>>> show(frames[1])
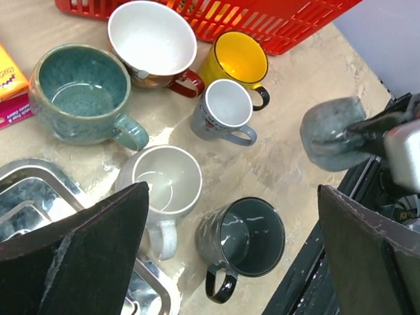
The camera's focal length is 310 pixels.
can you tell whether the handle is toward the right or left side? Left
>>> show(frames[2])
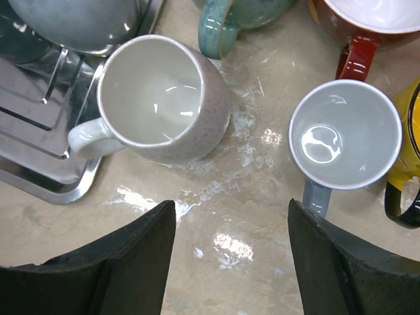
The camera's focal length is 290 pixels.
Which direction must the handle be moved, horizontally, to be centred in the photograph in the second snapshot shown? Right
